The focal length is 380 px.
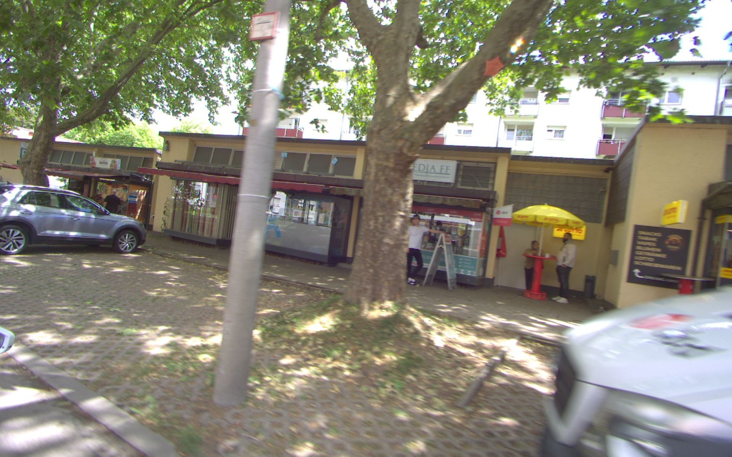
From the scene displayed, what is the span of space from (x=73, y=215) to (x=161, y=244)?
4282mm

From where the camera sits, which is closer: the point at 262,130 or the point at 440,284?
the point at 262,130

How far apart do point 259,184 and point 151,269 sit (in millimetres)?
7521

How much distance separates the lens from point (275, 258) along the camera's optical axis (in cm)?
1295

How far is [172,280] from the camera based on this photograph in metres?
7.86

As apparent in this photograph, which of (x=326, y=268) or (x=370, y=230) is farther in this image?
(x=326, y=268)

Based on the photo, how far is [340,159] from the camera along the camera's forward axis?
13.2 metres

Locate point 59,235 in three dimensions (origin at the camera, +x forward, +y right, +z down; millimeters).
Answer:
(9217, -7550, -68)

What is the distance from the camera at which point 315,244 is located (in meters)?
12.1

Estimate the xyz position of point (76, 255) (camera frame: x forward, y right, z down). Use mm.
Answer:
(9623, -7454, 415)

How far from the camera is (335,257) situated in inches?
476

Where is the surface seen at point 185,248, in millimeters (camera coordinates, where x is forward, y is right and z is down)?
(13185, -6403, 329)

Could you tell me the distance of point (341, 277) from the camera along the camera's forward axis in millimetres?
9983

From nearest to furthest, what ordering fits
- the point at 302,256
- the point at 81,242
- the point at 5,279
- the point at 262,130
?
the point at 262,130 → the point at 5,279 → the point at 81,242 → the point at 302,256

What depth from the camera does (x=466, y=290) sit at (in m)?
10.2

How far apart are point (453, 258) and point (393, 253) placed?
17.3 ft

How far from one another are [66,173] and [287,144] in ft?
41.8

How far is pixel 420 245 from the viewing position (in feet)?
33.1

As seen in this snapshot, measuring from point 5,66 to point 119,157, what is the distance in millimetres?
17123

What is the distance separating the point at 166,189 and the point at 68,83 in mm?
10816

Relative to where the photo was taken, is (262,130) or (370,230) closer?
(262,130)

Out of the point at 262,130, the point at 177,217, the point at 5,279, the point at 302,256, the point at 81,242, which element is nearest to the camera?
the point at 262,130

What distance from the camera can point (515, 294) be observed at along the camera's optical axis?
406 inches
